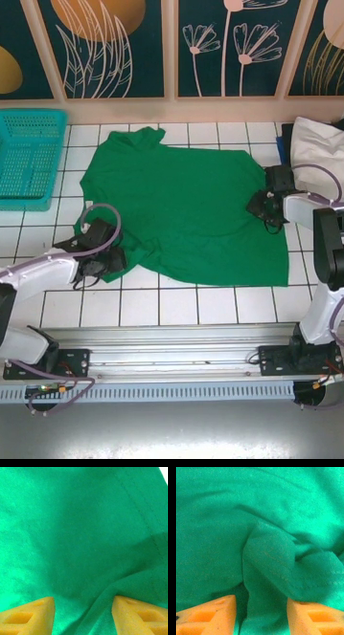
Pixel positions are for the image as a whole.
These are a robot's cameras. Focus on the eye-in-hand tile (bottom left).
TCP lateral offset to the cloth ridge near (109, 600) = 17 mm to the right
